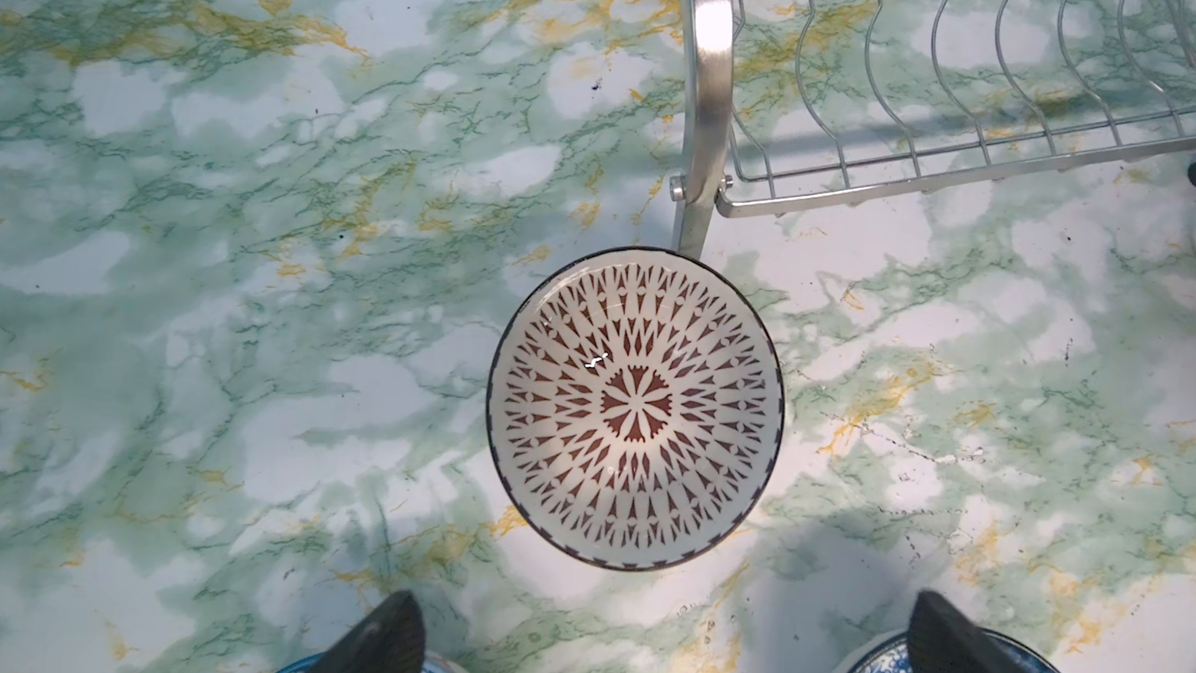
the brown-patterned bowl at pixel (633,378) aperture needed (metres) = 0.115
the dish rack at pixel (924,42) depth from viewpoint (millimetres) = 308
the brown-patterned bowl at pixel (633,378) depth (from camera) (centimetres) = 24.6
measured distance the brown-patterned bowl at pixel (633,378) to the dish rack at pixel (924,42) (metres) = 0.257
